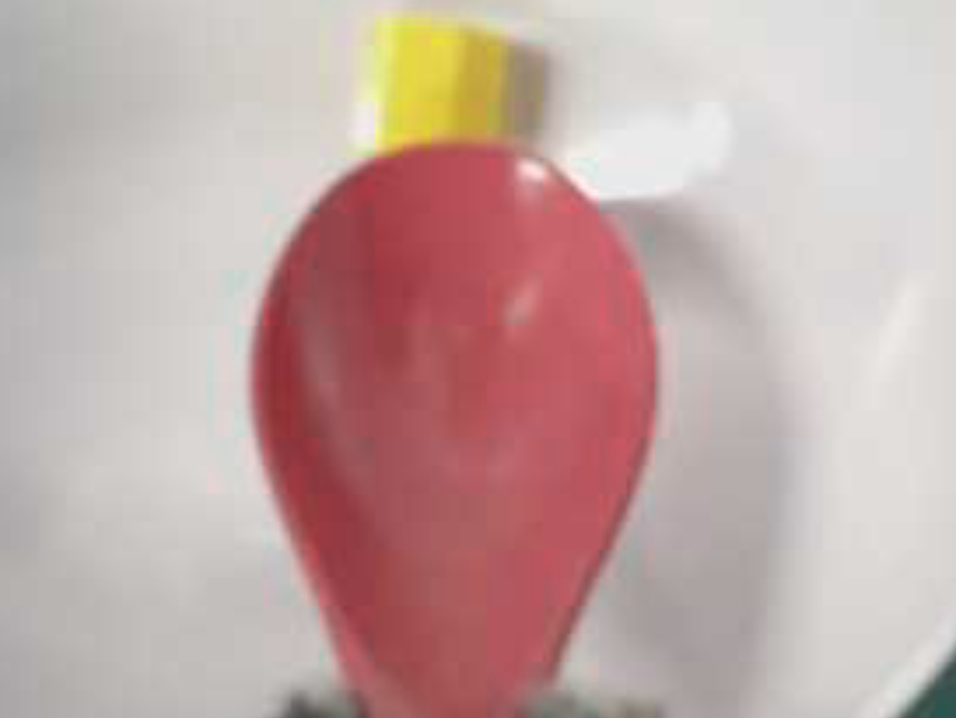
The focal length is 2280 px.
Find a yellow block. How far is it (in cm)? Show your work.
Position in the image: (456, 78)
Edges: (365, 82), (502, 82)
Apparent size = 502 − 365 = 137 px
Actual size ≈ 1.4 cm
Depth = focal length × actual size / apparent size = 2280 × 1.4 / 137 = 23.3 cm
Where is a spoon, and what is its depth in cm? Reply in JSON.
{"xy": [456, 436], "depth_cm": 18.4}
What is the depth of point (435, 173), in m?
0.200
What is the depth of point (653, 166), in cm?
23.0
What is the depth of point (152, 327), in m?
0.234
